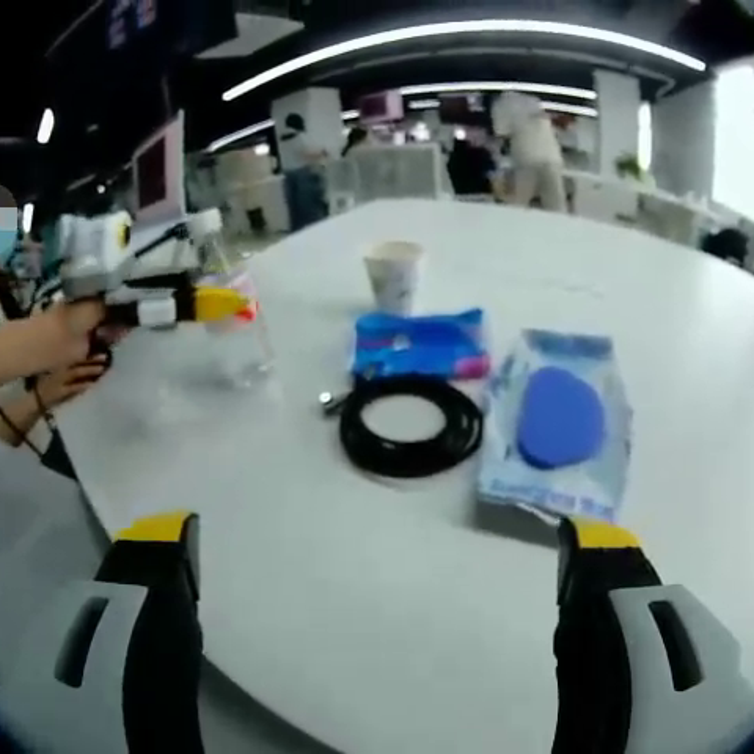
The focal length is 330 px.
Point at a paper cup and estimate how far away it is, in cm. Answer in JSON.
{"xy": [393, 275], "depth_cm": 35.4}
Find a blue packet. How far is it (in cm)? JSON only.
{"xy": [420, 343], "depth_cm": 32.6}
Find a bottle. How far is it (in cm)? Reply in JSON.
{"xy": [236, 338], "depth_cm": 30.1}
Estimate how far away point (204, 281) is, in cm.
26.1
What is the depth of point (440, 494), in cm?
21.4
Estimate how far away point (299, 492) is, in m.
0.228
